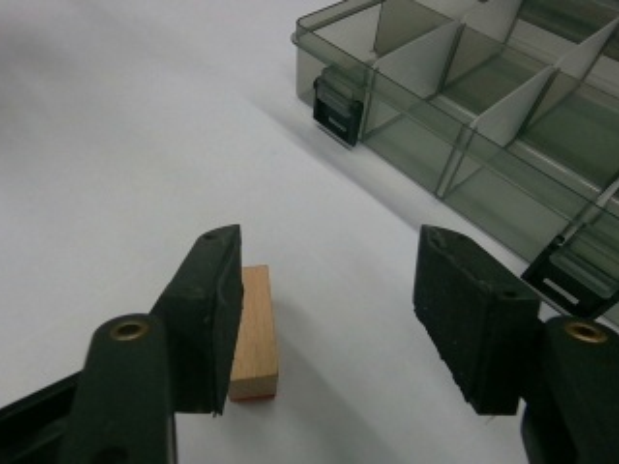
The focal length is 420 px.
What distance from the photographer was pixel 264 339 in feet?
0.391

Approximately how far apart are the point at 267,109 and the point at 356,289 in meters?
0.113

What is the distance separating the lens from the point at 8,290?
0.151 metres

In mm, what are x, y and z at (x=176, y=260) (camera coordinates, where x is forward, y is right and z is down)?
(163, -52, 11)

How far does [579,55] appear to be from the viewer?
198 mm

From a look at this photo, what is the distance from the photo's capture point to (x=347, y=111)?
18.6 cm

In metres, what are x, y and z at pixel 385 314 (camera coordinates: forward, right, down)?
(0.154, 0.028, 0.030)

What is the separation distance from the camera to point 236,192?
0.185 metres

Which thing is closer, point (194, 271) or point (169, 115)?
point (194, 271)

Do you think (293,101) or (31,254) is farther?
(293,101)

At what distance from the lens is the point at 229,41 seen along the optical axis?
0.848ft

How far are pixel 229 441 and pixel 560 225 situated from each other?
0.427 feet

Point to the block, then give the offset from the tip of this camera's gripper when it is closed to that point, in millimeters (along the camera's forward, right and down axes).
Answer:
[254, 335], offset (7, -20, 23)

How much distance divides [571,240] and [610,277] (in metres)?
0.016

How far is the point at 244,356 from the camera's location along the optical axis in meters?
0.116

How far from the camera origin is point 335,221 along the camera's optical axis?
0.179 meters

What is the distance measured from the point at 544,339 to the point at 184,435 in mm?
105

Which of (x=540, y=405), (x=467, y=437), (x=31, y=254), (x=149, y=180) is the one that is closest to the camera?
(x=540, y=405)
